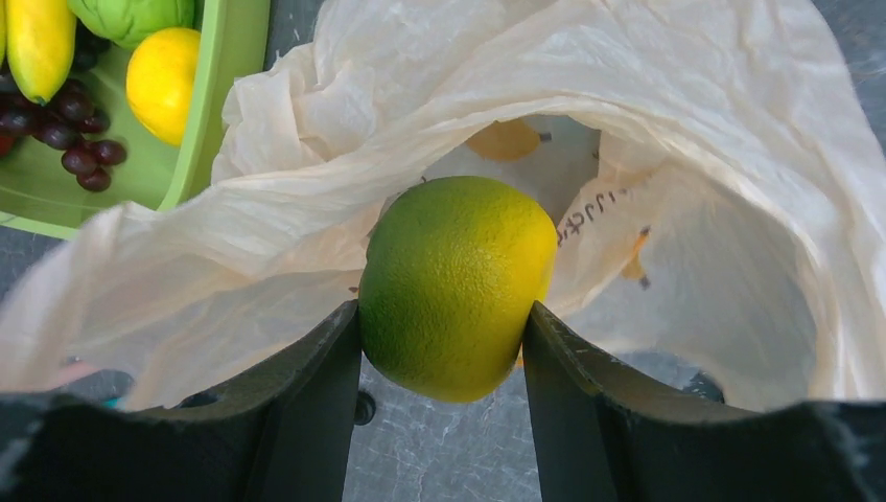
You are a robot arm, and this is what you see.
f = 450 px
Moving straight from the camera at a steady speed, which of the banana @ 50,37 or the yellow fruit @ 463,241 would be reached later?
the banana

Counting objects from the left edge of the photo, would the yellow fruit @ 463,241 be counted before the banana @ 50,37?
no

If the yellow fruit @ 463,241 and the banana @ 50,37 were accidentally swapped, on which side of the banana @ 50,37 would the yellow fruit @ 463,241 then be, left or right?
left

Cropping slivers off the image's lower edge, which object is lost sooner, the banana @ 50,37 or the yellow fruit @ 463,241?
the yellow fruit

